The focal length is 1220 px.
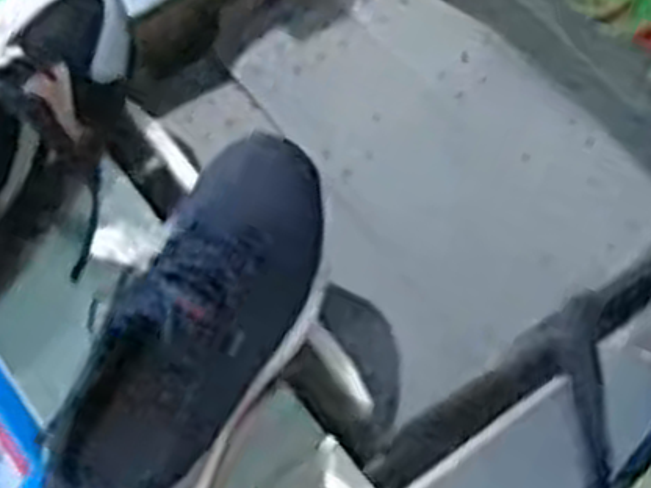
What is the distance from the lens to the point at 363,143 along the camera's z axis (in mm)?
1062

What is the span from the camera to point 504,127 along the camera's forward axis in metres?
1.056

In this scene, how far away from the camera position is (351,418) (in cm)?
92.0

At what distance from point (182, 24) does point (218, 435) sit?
40.6cm

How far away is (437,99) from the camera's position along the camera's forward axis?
1.071 meters

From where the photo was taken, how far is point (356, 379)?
3.020 ft

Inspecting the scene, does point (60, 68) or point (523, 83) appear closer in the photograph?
point (60, 68)

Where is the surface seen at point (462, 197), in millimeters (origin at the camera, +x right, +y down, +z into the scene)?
(115, -39, 1044)

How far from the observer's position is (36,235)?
0.944 metres

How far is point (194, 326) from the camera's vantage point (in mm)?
774

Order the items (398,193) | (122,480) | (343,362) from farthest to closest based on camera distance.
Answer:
(398,193)
(343,362)
(122,480)

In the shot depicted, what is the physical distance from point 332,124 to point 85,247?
0.858 feet

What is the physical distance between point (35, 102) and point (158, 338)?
0.237 meters

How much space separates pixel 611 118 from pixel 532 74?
7.8cm

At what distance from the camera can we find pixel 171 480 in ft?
2.599

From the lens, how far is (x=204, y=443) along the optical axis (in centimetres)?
80.9

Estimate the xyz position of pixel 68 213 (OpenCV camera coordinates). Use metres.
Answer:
(-0.203, -0.024, 0.950)

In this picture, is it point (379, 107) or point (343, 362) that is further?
point (379, 107)

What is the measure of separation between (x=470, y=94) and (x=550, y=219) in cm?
13.1

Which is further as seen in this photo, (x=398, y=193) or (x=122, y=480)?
(x=398, y=193)

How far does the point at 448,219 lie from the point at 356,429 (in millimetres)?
213

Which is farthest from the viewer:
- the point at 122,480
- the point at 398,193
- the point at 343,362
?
the point at 398,193

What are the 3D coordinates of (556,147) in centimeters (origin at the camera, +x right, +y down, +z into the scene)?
(19.3, -8.1, 103.9)
